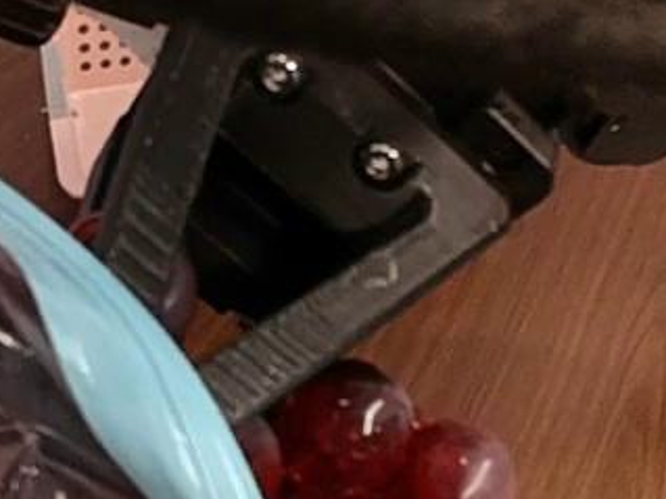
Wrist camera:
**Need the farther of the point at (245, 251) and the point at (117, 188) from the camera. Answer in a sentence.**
Between the point at (245, 251) and the point at (117, 188), the greater distance from the camera belongs to the point at (245, 251).

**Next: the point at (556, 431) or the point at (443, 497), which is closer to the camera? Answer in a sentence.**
Measured from the camera, the closer of the point at (556, 431) and the point at (443, 497) is the point at (443, 497).

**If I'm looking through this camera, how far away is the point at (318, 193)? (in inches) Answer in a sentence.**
The distance from the camera to the point at (318, 193) is 4.4 inches.

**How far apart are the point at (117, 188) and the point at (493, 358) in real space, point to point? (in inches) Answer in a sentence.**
In the real scene, the point at (117, 188) and the point at (493, 358) are separated by 13.5 inches, point to point.

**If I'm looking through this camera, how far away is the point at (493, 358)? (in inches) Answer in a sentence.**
Along the camera's viewing axis, the point at (493, 358) is 15.8 inches out.

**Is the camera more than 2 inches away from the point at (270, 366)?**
Yes

